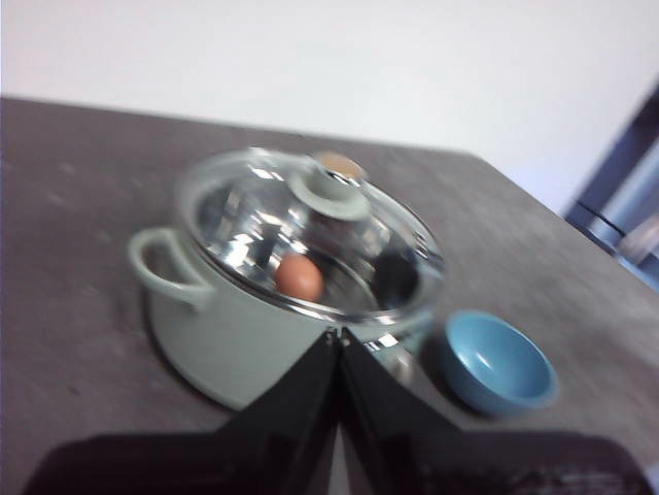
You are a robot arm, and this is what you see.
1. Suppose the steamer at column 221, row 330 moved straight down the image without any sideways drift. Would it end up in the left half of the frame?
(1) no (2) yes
2
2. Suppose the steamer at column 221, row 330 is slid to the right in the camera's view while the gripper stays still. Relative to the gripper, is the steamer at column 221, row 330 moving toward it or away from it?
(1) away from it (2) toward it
2
